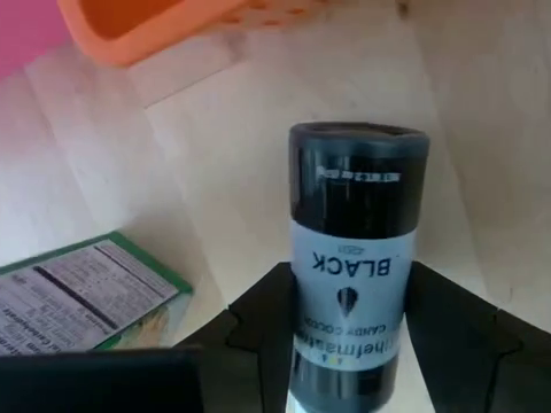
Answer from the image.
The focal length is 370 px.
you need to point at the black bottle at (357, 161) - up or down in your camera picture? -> Up.
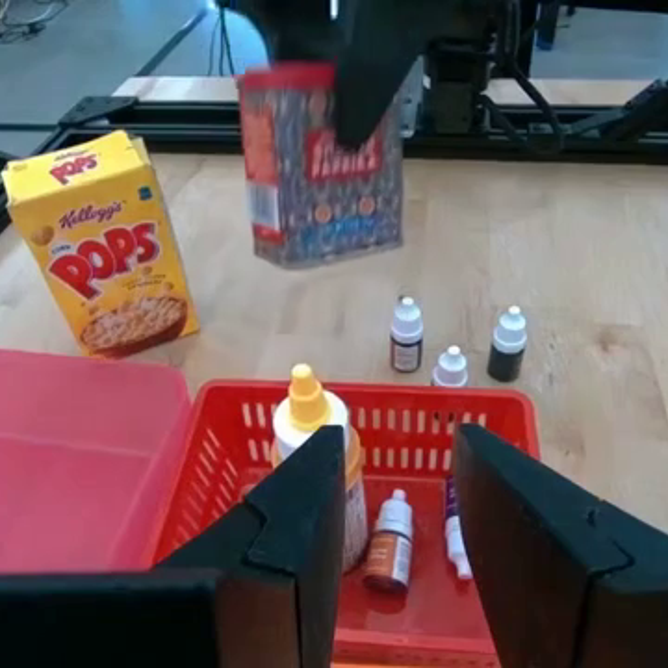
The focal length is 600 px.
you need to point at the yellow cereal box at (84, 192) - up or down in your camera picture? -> Up.
